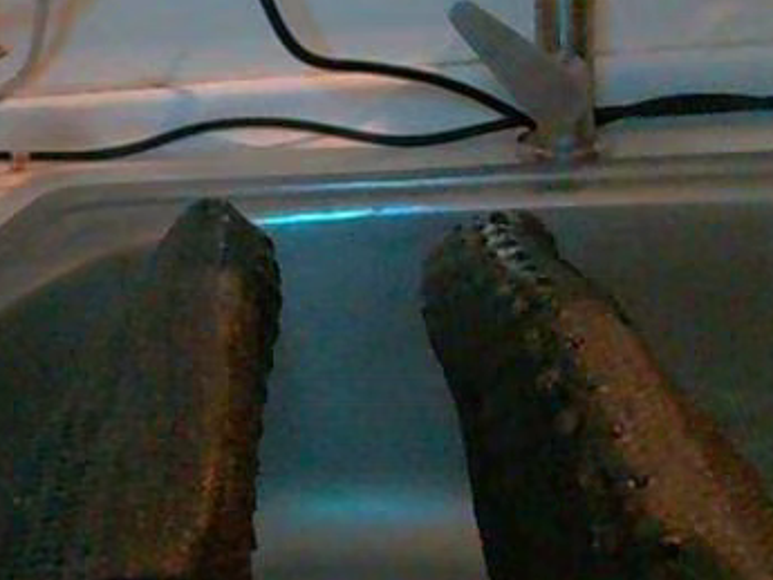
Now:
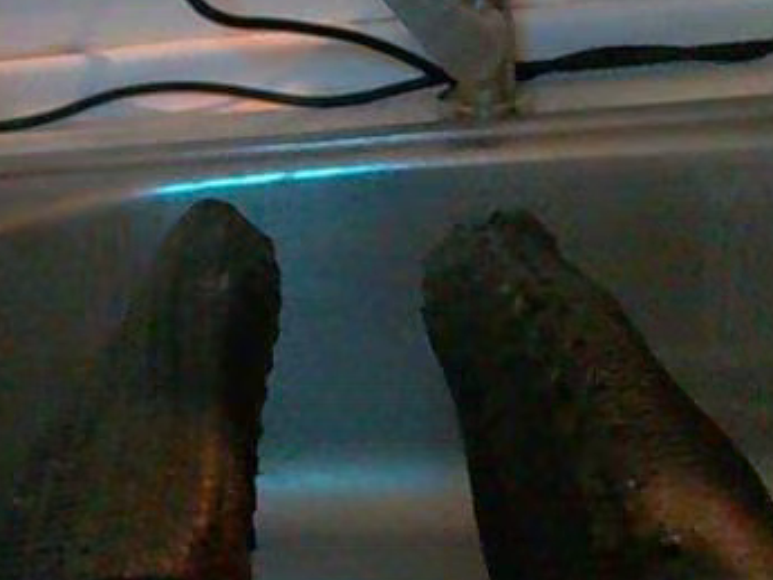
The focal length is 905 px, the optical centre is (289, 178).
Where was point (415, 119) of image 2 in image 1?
[494, 161]
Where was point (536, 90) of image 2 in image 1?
[614, 135]
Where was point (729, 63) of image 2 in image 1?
out of view
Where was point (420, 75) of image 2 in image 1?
[500, 117]
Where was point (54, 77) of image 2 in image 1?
[145, 109]
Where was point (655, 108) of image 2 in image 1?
[733, 158]
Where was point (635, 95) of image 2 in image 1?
[712, 143]
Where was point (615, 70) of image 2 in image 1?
[691, 117]
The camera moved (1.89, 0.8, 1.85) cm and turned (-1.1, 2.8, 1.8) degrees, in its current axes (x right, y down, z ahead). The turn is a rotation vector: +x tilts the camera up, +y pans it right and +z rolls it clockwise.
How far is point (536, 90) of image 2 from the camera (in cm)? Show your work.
Match in image 1: (614, 135)
Lens distortion: small
With the camera's turn undone = (614, 135) rotated by (1.1, -2.8, -1.8) degrees = (564, 109)
Disparity in x = 564 - 536 = 28 px
Pixels from centre = 564 - 289 = 275 px
Depth = (focal length * move right - pixels from centre * move ahead) / disparity = (905 * 1.89 - 275 * 1.85) / 28 = (1710.45 - 508.75) / 28 = 1201.7 / 28 = 42.9 cm
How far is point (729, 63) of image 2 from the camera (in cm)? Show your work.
Match in image 1: out of view, so can't triangulate
Depth by eye ~ 43.0 cm
